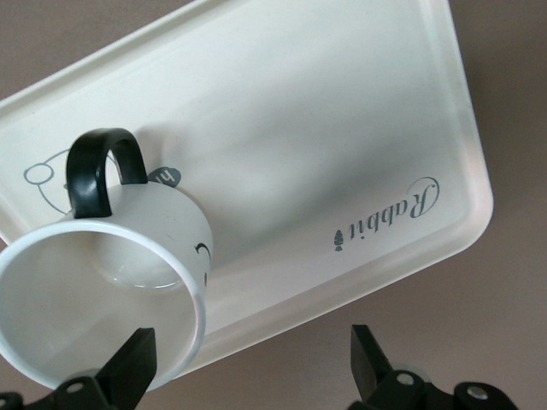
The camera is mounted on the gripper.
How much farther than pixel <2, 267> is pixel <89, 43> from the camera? Around 2.1 inches deeper.
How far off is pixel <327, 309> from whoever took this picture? 10.1 inches.
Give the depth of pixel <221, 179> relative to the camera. 8.7 inches.
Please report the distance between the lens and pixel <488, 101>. Roughly 8.7 inches.
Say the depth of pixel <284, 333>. It's 10.6 inches away.
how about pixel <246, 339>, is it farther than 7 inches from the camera Yep
